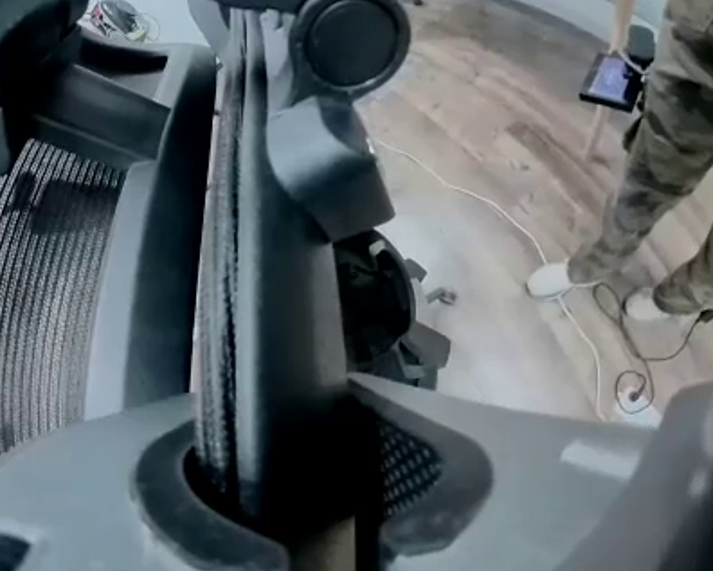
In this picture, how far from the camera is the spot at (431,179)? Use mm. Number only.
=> 1125
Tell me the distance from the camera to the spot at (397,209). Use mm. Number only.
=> 1155
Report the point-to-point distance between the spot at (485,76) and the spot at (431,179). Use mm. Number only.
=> 676
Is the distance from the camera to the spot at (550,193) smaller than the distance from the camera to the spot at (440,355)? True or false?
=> false
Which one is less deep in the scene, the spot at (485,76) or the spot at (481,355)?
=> spot at (481,355)
